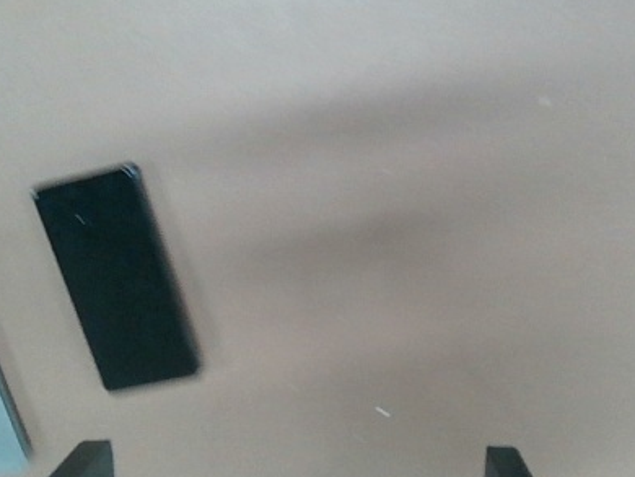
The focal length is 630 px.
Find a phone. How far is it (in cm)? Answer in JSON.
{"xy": [95, 215], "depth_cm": 42.0}
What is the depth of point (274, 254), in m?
0.437
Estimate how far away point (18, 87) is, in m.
0.402
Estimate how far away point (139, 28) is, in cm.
39.3
